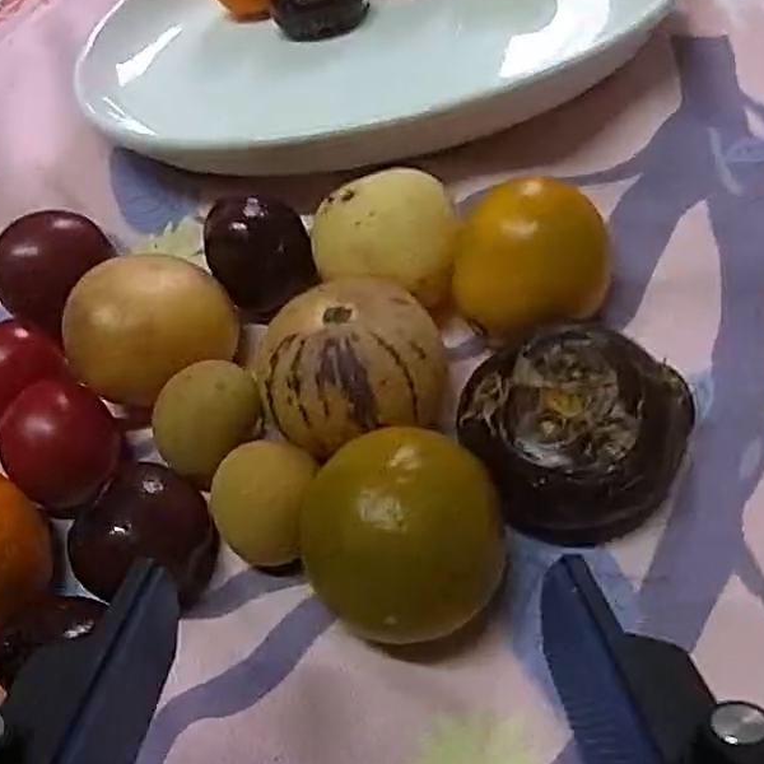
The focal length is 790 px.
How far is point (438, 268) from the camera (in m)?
0.18
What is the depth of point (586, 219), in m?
0.17
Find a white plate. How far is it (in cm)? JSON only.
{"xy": [451, 63], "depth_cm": 27.6}
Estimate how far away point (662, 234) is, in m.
0.20
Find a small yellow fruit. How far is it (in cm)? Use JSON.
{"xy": [387, 223], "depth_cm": 18.5}
